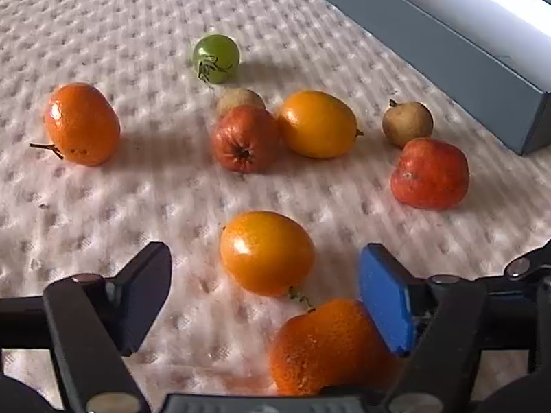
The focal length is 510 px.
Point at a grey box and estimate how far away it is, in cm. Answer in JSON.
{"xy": [521, 55], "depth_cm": 35.5}
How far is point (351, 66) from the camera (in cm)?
32.7
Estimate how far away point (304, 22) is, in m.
0.375
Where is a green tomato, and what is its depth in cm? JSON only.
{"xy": [216, 55], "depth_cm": 29.0}
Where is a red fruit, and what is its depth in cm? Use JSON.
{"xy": [429, 176], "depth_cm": 21.3}
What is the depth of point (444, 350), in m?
0.074
